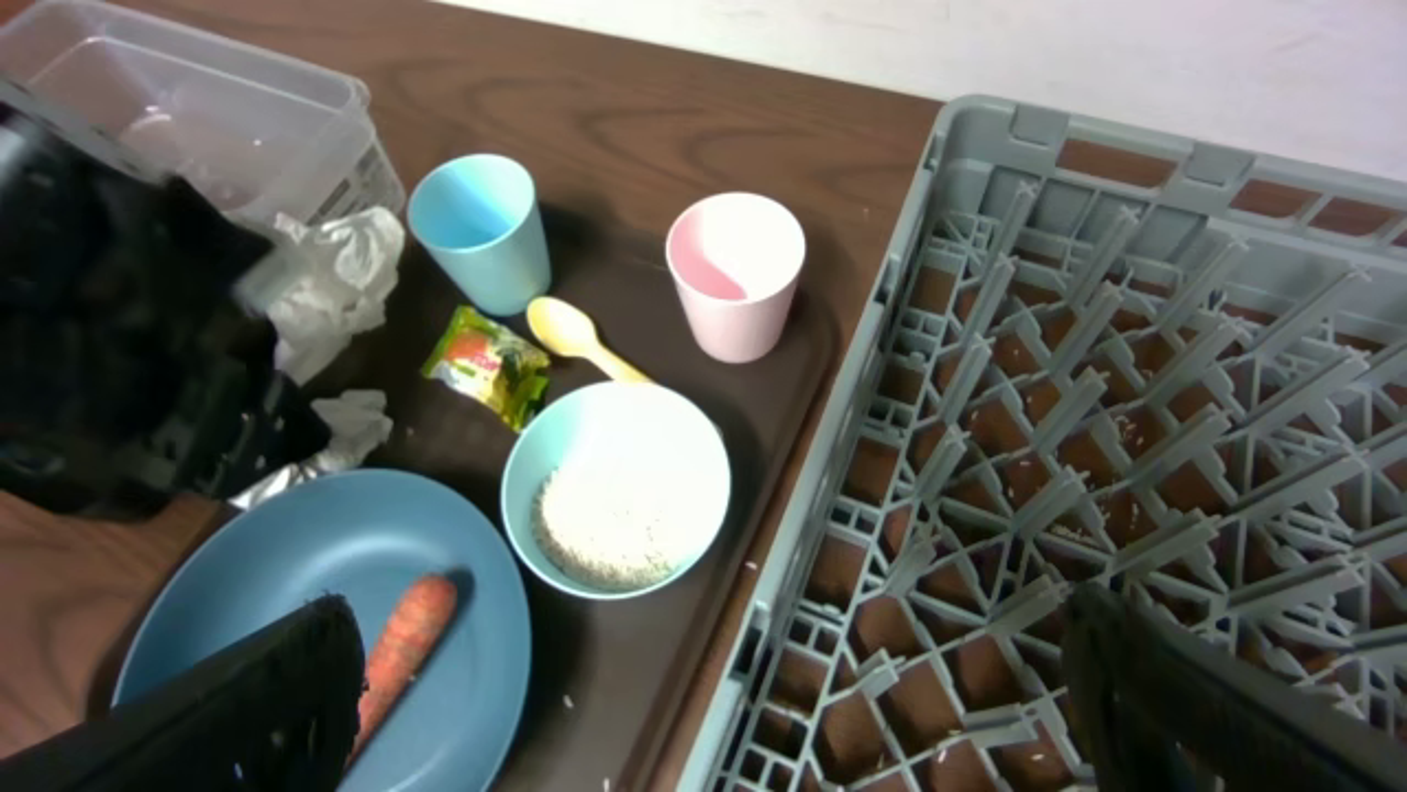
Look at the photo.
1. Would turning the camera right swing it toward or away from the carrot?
Away from
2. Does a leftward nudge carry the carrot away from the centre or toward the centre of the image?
Away from the centre
